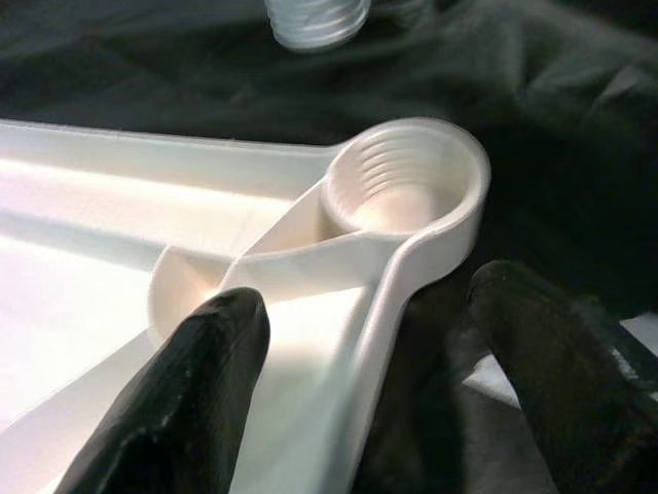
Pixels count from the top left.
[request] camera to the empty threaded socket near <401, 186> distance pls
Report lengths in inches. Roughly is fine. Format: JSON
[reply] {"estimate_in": 6}
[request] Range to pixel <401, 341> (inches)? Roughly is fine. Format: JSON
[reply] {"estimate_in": 5}
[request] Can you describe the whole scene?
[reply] A white plastic part with raised ribs and a round, ridged opening at its corner sits in front of dark, wrinkled material. Two black gripper fingers reach in from the bottom of the view, one on each side of the part's edge. The end of a pale piece with screw-like ridges shows at the top.
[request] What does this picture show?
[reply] It shows a close view of a white plastic part with a round threaded hole at its corner, with black gripper fingers in front of it and a dark background behind.
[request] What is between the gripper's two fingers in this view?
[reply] The edge of a white plastic part
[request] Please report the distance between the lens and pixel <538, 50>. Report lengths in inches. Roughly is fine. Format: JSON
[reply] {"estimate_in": 8}
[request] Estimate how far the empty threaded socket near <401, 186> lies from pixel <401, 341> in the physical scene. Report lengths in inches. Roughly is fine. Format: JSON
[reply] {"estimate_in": 2}
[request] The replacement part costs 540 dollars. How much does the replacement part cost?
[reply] 540 dollars
